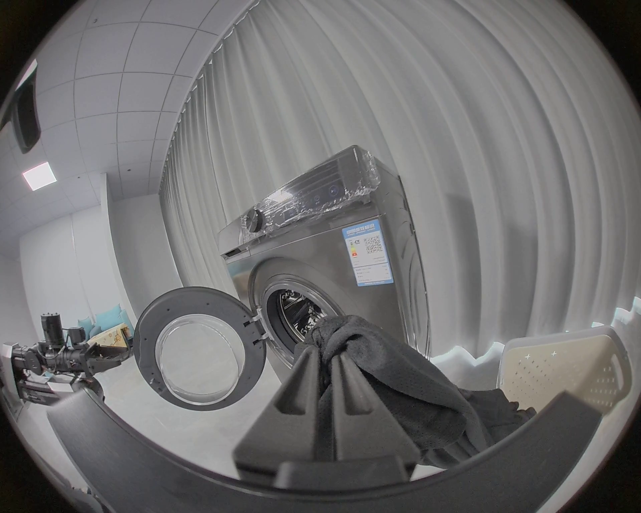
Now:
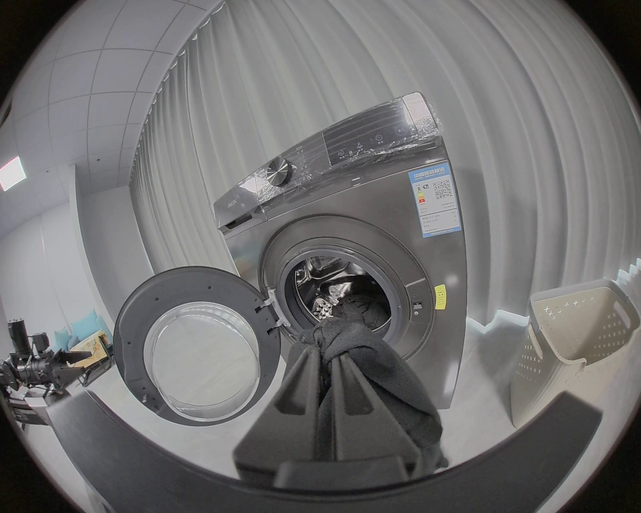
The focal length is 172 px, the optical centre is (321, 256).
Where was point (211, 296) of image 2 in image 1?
[209, 310]
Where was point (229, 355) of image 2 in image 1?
[220, 357]
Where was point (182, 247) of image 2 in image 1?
[204, 258]
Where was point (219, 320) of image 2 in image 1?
[214, 330]
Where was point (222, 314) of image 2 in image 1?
[217, 325]
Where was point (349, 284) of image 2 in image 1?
hidden
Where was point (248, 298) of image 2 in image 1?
[238, 314]
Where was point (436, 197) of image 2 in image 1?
[367, 252]
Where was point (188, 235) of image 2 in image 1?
[209, 247]
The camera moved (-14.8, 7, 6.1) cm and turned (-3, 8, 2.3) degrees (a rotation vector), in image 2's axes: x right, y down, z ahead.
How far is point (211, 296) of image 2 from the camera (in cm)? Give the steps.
In image 1: (209, 310)
Lens distortion: too large to triangulate
Depth: about 38.4 cm
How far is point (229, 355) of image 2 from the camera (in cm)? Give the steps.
In image 1: (220, 357)
Lens distortion: too large to triangulate
Depth: about 39.0 cm
